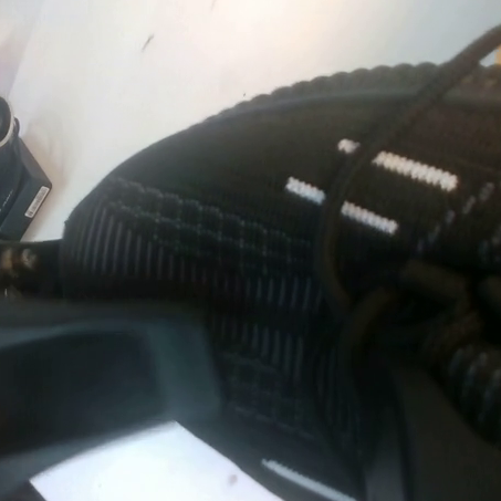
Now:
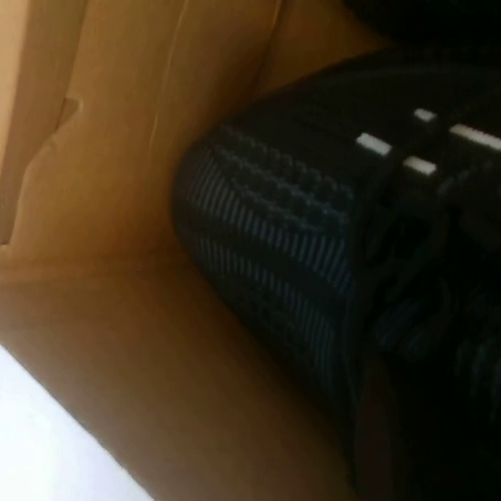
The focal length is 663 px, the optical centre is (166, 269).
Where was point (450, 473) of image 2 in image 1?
on the gripper
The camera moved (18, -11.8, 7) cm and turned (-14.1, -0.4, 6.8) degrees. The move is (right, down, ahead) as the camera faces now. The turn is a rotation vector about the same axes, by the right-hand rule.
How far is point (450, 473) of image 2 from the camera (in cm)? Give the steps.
Same point in image 1: it moves with the camera, so can't triangulate
Depth by eye ≈ 8.0 cm
